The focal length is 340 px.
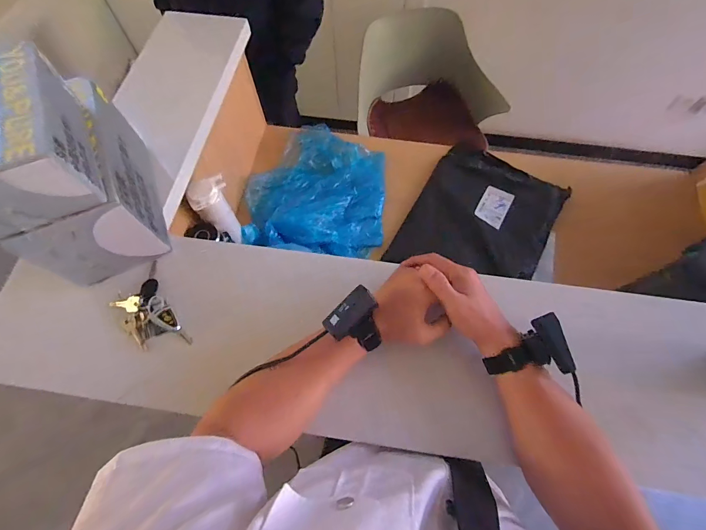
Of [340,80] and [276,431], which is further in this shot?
[340,80]

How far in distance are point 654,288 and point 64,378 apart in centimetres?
109.5

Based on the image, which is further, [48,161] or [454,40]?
[454,40]

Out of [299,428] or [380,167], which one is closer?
[299,428]

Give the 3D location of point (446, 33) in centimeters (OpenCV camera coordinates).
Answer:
(35.6, -88.4, 130.9)

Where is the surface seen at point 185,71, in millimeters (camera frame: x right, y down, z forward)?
(-379, -439, 777)

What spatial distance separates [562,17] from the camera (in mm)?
1921

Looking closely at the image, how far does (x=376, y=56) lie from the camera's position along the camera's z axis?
132.5 centimetres

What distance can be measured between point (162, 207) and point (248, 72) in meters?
0.520

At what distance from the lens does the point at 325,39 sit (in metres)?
1.582

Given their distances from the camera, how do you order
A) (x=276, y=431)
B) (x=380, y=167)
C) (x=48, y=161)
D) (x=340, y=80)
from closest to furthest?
(x=48, y=161) → (x=276, y=431) → (x=380, y=167) → (x=340, y=80)

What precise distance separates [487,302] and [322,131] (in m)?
0.783

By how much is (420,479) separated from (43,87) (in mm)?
615

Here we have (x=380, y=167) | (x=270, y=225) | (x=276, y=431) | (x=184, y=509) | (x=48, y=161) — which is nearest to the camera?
(x=184, y=509)

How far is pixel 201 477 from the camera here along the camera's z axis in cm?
30.2

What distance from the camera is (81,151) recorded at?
0.417 metres

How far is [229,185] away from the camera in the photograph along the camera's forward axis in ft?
2.931

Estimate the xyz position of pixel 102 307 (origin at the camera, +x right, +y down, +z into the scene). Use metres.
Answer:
(-0.384, 0.064, 0.524)

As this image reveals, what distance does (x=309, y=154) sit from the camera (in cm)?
99.7

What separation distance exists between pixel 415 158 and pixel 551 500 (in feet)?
2.817

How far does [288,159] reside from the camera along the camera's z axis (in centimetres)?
99.1

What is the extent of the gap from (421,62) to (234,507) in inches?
60.59

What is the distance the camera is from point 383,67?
4.455 feet
